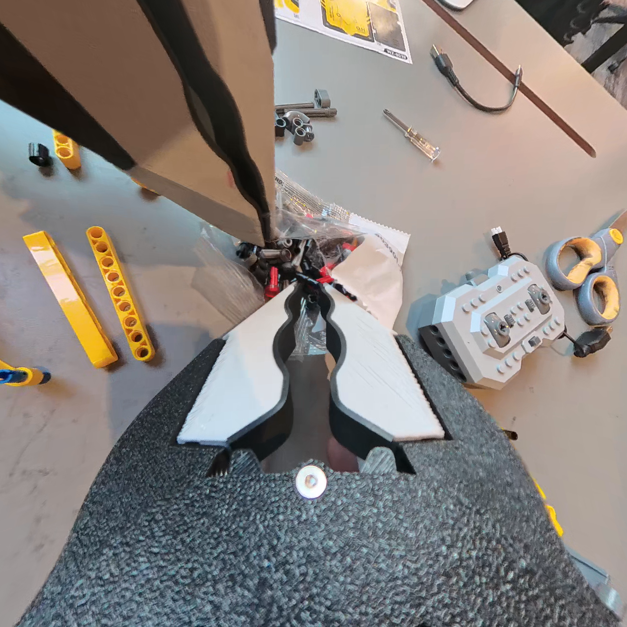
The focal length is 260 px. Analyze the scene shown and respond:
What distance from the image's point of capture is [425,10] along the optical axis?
29.0cm

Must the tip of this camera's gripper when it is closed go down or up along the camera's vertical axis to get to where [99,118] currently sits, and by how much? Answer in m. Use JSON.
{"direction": "up", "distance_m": 0.030}

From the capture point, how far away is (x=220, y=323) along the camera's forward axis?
5.74 inches

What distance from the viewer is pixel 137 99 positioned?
63 millimetres

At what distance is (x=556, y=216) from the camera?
10.69 inches

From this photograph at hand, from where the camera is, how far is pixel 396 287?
15.7 cm

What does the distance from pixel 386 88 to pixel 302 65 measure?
0.079 meters

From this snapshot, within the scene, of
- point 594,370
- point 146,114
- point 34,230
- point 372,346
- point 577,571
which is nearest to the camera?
point 577,571

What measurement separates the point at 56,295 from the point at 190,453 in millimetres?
114

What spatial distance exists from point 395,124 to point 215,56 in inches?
8.31

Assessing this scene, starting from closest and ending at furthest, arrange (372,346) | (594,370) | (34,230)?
1. (372,346)
2. (34,230)
3. (594,370)

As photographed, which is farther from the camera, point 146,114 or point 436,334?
point 436,334

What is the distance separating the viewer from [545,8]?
1.060 meters

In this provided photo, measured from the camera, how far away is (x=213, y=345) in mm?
92

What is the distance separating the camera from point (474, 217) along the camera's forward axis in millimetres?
232

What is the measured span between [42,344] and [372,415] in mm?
148

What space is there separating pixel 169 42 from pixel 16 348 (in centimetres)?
13.6

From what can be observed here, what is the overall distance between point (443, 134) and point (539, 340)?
7.99 inches

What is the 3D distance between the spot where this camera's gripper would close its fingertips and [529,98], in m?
0.388

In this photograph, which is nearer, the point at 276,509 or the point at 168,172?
the point at 276,509

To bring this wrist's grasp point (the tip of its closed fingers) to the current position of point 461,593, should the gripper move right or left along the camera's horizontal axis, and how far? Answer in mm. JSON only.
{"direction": "right", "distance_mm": 22}

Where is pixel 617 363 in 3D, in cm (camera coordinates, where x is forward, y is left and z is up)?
(24.3, -28.1, -4.7)

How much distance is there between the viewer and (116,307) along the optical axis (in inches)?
4.93

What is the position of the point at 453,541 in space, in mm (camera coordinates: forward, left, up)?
(44, -23, -38)

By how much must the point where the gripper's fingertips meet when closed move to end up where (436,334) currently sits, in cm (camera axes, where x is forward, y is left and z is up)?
(1.1, -7.7, -2.7)

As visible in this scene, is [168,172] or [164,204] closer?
[168,172]

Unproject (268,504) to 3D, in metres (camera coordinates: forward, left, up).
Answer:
(0.048, 0.008, -0.035)
